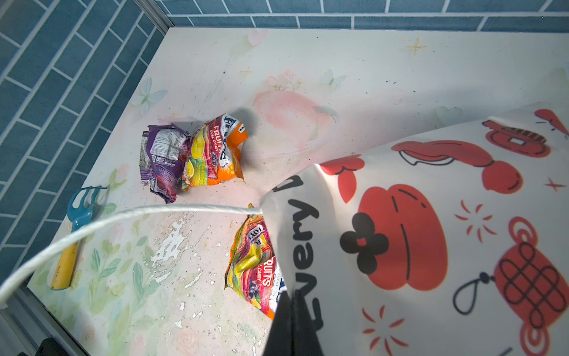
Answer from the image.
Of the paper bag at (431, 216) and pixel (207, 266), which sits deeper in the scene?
pixel (207, 266)
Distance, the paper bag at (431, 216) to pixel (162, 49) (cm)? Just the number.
73.6
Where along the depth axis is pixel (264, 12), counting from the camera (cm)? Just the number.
47.1
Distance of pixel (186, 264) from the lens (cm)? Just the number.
35.4
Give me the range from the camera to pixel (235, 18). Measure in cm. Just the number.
51.5
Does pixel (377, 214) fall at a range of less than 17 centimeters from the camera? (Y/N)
Y
